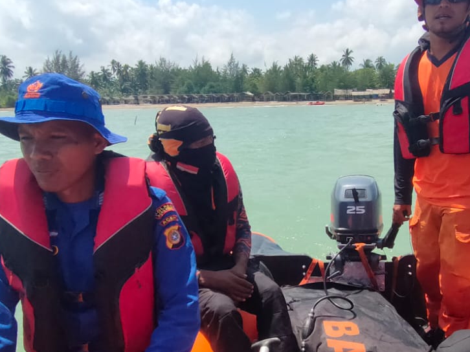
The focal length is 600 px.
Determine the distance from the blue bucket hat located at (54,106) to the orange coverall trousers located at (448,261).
1.31 meters
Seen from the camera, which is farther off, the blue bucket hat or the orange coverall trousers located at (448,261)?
the orange coverall trousers
